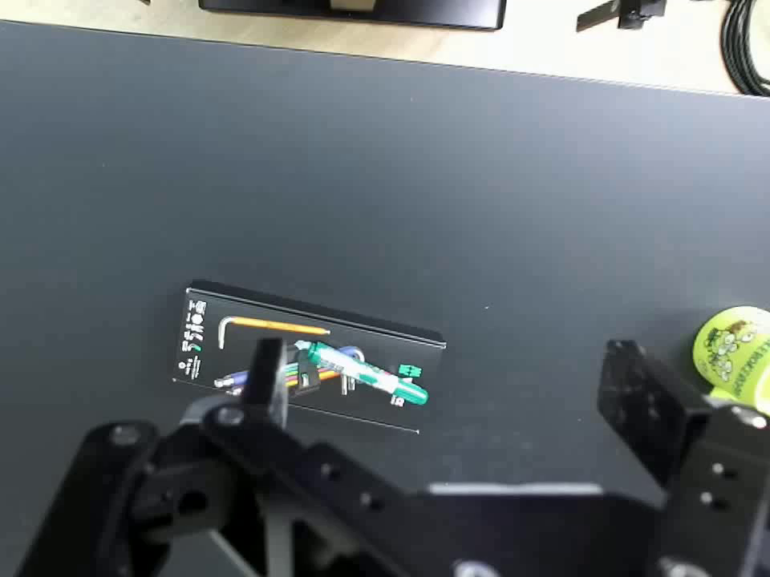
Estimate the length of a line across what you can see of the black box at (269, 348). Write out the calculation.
Real span ≈ 24.7 cm
Opposite edges: (178, 328), (435, 386)
Span in the image = √((435 - 178)² + (386 - 328)²) = 263 px
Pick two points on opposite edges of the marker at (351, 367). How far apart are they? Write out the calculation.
Real span ≈ 13.2 cm
Opposite edges: (295, 343), (426, 400)
Span in the image = √((426 - 295)² + (400 - 343)²) = 143 px
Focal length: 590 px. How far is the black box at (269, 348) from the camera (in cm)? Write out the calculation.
Depth = focal length · real span / span in the image = 590 · 24.7 / 263 = 55.4 cm
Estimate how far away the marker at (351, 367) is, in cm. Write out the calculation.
Depth = focal length · real span / span in the image = 590 · 13.2 / 143 = 54.5 cm
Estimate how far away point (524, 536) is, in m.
0.086
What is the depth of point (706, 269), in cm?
55.8
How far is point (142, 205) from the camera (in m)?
0.543
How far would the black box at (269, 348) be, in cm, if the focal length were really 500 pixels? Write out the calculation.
Depth = focal length · real span / span in the image = 500 · 24.7 / 263 = 47.0 cm
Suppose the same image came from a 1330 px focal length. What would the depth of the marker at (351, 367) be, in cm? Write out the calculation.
Depth = focal length · real span / span in the image = 1330 · 13.2 / 143 = 122.8 cm
